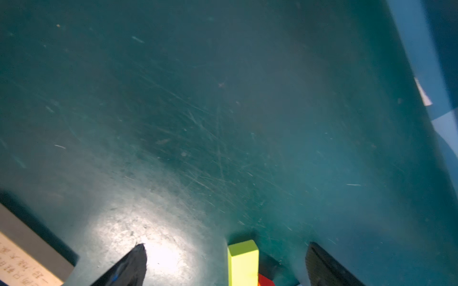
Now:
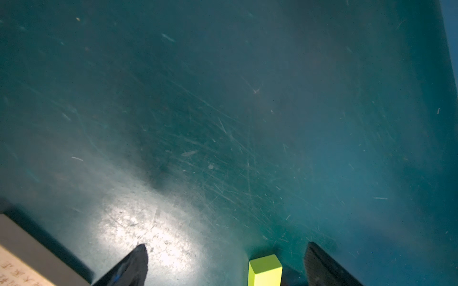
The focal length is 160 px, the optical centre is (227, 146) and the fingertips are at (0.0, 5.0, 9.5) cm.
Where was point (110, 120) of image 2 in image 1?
[89, 112]
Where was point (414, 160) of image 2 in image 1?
[382, 148]
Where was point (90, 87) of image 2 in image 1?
[70, 83]
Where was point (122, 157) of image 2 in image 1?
[100, 145]
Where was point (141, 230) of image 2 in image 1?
[121, 214]
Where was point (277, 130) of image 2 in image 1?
[244, 119]
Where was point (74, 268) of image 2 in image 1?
[58, 250]
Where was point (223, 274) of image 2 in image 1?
[204, 259]
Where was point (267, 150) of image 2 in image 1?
[236, 138]
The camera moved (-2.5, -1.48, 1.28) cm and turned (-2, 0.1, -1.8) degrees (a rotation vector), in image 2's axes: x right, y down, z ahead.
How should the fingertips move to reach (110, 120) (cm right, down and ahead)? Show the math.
Same point in image 1: (89, 112)
Lens distortion: small
With the camera's turn undone = (89, 112) rotated by (2, -0.1, 1.8) degrees = (89, 102)
Disparity in x = 89 − 110 = -21 px
Pixels from centre = 89 − 227 = -138 px
Depth = (focal length × move right − pixels from centre × move ahead) / disparity = (160 × (-2.5) − (-138) × 1.28) / (-21) = (-400 − (-176.64)) / (-21) = -223.36 / (-21) = 10.6 cm
Right of the camera = (x − centre x) × depth / focal length = (110 − 227) × 10.6 / 160 = -7.8 cm
Down from the camera = (y − centre y) × depth / focal length = (120 − 146) × 10.6 / 160 = -1.7 cm
Offset = (right, down, depth) − fingertips = (-7.8, -1.7, 10.6) − (0.0, 5.0, 9.5) = (-7.8, -6.7, 1.1) cm
Between the fingers? no
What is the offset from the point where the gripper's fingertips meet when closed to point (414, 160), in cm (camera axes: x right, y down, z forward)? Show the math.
Same point in image 1: (382, 148)
Lens distortion: small
With the camera's turn undone = (382, 148) rotated by (2, -0.1, 1.8) degrees = (381, 147)
Disparity in x = 381 − 414 = -33 px
Pixels from centre = 381 − 227 = 154 px
Depth = (focal length × move right − pixels from centre × move ahead) / disparity = (160 × (-2.5) − 154 × 1.28) / (-33) = (-400 − 197.12) / (-33) = -597.12 / (-33) = 18.1 cm
Right of the camera ≈ 21.2 cm
Down from the camera ≈ 1.4 cm
Offset = (right, down, depth) − fingertips = (21.2, 1.4, 18.1) − (0.0, 5.0, 9.5) = (21.2, -3.6, 8.6) cm
Between the fingers? no
